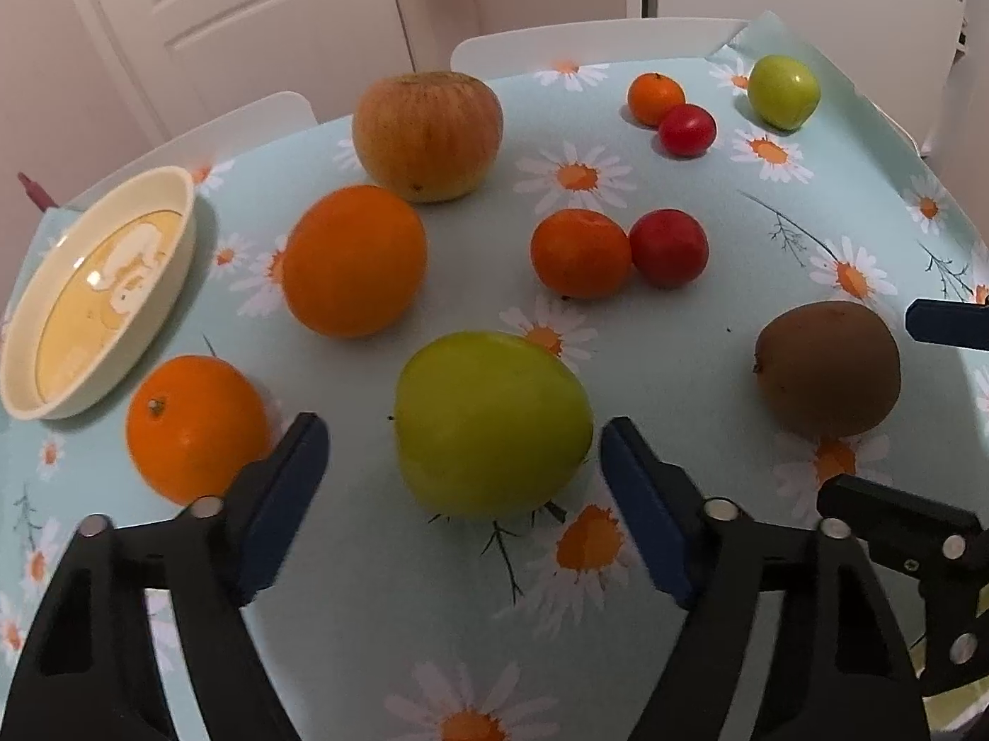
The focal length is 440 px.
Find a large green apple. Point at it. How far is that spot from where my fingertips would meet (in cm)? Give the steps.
Where the fingertips would meet: at (466, 420), depth: about 13.1 cm
Large green apple: at (492, 424), depth: about 9.3 cm
Forward = object depth - fingertip depth = 9.3 - 13.1 = -3.8 cm
Right of the fingertips: about 0.6 cm
Down from the fingertips: about -0.9 cm
Total distance = sqrt(forward^2 + right^2 + down^2) = sqrt((-3.8)^2 + 0.6^2 + (-0.9)^2) = 4.0 cm
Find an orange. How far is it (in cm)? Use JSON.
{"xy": [197, 428], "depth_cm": 11.5}
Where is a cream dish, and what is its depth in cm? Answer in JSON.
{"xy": [98, 291], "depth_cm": 22.3}
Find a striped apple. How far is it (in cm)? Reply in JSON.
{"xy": [428, 134], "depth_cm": 17.0}
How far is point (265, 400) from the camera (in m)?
0.162
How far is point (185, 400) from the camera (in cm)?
11.8
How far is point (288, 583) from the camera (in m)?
0.118
